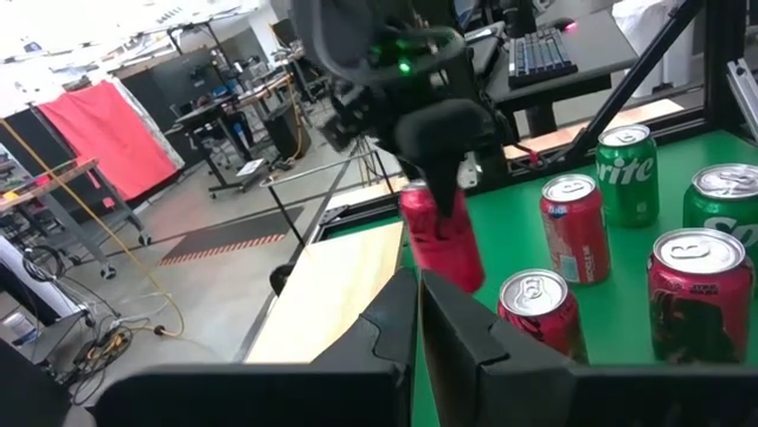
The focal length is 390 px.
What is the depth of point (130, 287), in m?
3.236
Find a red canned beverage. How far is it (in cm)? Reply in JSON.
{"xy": [538, 306], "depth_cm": 30.3}
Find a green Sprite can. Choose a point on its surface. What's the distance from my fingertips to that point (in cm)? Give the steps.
Where the fingertips would meet: at (418, 284), depth ~ 11.0 cm
Green Sprite can: at (628, 154), depth ~ 45.5 cm
Forward = object depth - fingertip depth = 45.5 - 11.0 = 34.5 cm
Right of the fingertips ~ 28.4 cm
Down from the fingertips ~ -9.4 cm
Straight-line distance = sqrt(forward**2 + right**2 + down**2) = sqrt(34.5**2 + 28.4**2 + (-9.4)**2) = 45.7 cm
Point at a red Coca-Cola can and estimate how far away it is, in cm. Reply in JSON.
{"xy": [572, 199], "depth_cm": 40.4}
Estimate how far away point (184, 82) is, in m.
3.903
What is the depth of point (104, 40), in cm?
473.5
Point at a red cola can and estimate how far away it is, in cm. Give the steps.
Location: (443, 241)
Edges: (411, 245), (471, 229)
Span in the image = sqrt((471 - 411)**2 + (245 - 229)**2) = 62 px
Physical span ~ 6.1 cm
Distance from the camera = focal length * physical span / span in the image = 390 * 6.1 / 62 = 38.4 cm
